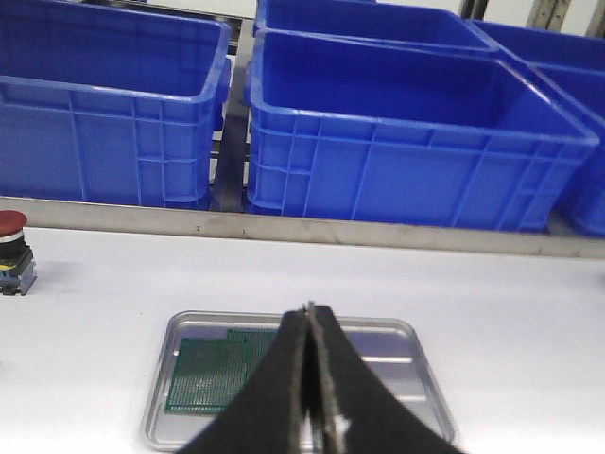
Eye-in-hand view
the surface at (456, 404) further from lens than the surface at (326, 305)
Yes.
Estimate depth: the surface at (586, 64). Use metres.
About 1.081 m.
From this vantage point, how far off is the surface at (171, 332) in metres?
About 0.426 m.
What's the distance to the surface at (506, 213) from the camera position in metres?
About 0.606 m.
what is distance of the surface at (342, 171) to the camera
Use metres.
About 0.562 m.
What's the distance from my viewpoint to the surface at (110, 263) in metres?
About 0.521 m.
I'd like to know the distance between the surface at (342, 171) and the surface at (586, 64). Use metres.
About 0.853 m.
